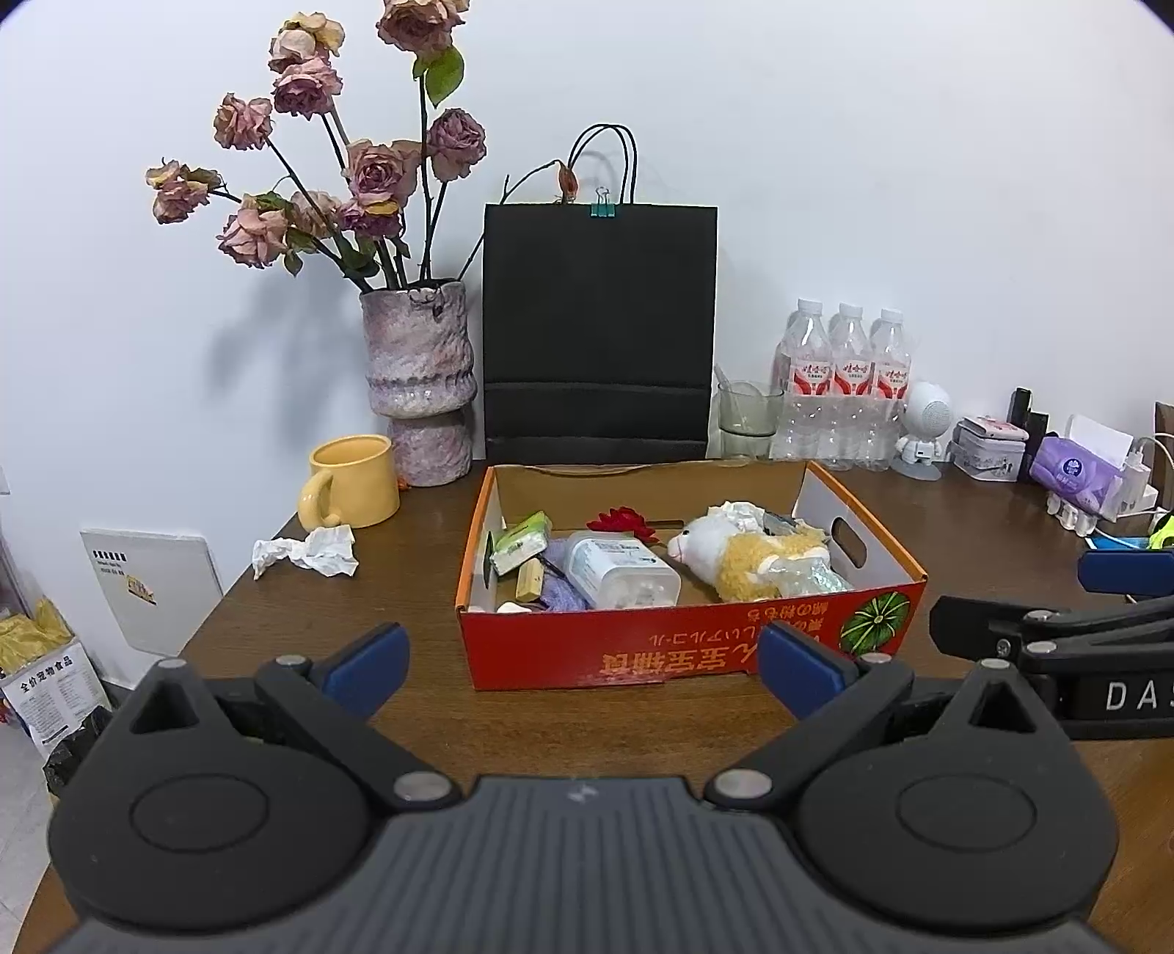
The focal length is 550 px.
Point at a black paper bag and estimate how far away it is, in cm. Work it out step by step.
Location: (596, 312)
Edge pixels: (483, 333), (712, 333)
Size in pixels = 712 - 483 = 229 px
Real size ≈ 25.0 cm
Depth = focal length · real size / size in pixels = 550 · 25.0 / 229 = 60.0 cm
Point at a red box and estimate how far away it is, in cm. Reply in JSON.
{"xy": [596, 647], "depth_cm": 33.8}
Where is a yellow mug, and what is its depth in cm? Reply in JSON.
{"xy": [352, 488], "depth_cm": 54.1}
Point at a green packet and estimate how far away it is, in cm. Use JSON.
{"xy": [523, 541], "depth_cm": 45.0}
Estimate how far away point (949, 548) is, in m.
0.510
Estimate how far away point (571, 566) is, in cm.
42.6
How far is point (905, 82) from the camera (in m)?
0.507
